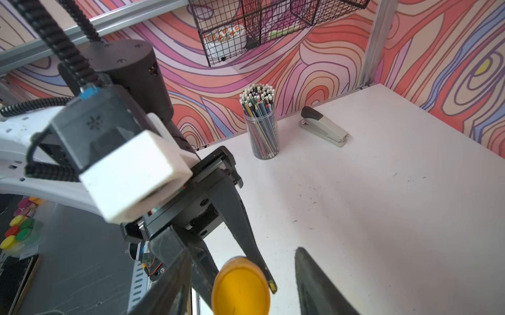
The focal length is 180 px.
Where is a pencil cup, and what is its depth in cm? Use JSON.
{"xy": [262, 126], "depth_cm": 44.9}
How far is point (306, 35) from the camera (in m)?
0.537
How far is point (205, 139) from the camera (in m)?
0.700
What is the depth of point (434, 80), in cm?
46.9
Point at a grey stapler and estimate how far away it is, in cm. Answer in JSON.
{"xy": [314, 122], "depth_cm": 52.5}
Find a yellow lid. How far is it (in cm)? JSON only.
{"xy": [241, 293], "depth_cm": 10.0}
